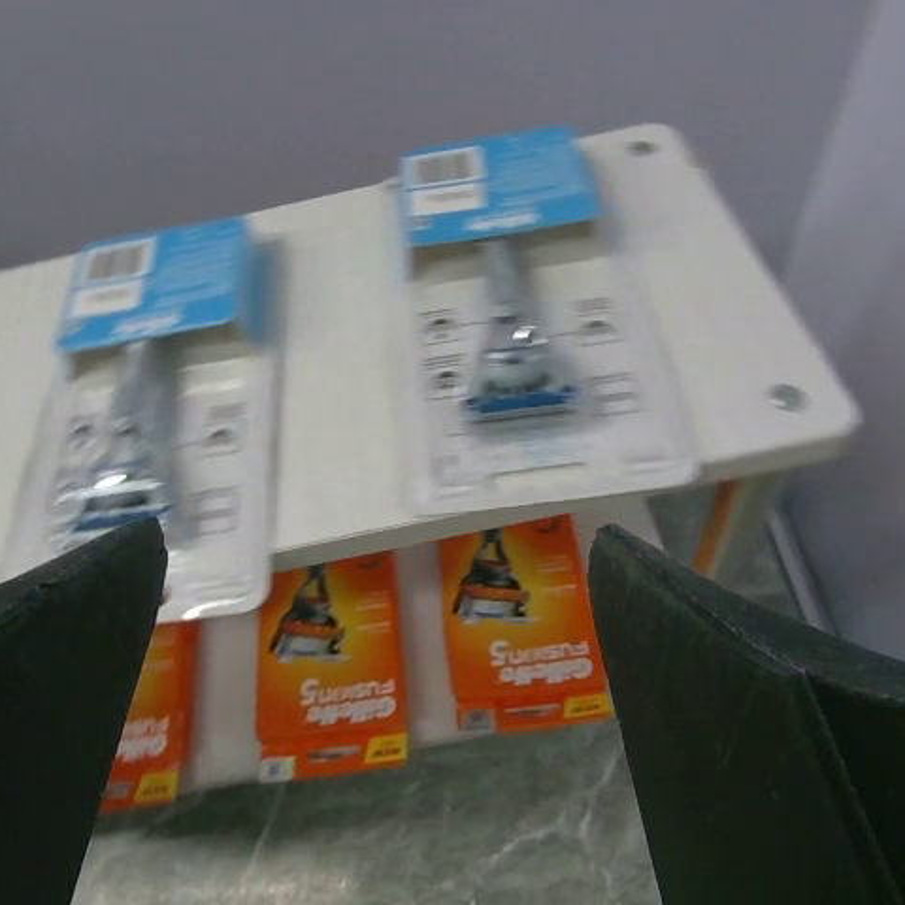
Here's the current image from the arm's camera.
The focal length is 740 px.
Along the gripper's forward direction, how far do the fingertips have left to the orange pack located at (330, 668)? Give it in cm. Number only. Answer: 12.7
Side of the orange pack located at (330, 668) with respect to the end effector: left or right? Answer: left
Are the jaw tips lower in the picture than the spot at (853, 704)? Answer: no
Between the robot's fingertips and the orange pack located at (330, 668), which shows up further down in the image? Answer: the orange pack located at (330, 668)
